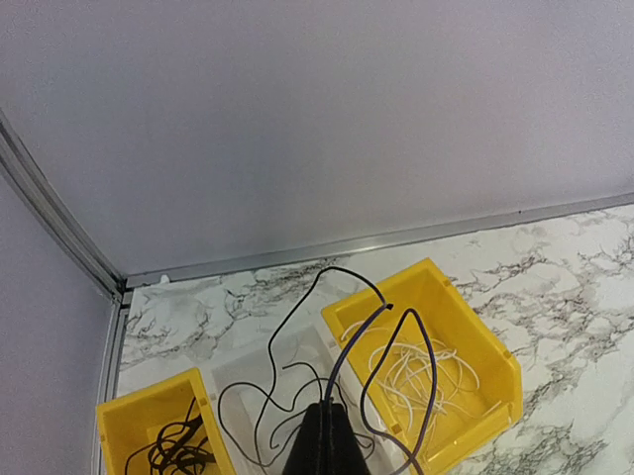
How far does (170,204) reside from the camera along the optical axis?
0.372 m

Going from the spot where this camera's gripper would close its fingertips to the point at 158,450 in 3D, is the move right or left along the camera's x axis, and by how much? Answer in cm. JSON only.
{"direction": "left", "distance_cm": 15.4}

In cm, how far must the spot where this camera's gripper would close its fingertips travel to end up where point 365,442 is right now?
23.1

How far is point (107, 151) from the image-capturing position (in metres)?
0.304

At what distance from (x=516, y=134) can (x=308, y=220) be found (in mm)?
284

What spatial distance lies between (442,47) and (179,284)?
0.423m

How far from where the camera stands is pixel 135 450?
0.248 meters

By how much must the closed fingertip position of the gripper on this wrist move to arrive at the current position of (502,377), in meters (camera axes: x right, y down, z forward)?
(0.157, 0.064, 0.157)

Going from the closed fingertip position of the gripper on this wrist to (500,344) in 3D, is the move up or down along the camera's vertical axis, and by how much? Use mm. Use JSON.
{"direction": "down", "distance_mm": 33}

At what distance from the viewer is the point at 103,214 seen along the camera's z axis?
36.8 cm

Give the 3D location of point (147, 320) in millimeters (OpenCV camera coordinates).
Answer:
(-234, 101, 395)

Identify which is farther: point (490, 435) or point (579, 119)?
point (579, 119)

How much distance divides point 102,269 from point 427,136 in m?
0.472

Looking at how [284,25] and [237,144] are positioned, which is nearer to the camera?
[284,25]

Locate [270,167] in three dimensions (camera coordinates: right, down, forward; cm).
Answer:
(-5.6, -8.3, 35.3)

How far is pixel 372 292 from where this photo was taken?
0.990 ft

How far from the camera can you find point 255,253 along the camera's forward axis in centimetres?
45.4

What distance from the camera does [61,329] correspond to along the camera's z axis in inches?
13.32

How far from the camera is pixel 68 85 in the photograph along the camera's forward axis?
0.237 meters

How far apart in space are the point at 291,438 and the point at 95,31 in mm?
424

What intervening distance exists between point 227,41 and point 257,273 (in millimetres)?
282

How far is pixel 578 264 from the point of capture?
373mm

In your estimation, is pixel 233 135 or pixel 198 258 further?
pixel 198 258

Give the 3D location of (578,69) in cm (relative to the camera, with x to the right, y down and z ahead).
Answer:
(29.9, -20.5, 27.6)

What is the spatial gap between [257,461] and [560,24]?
51.0 cm
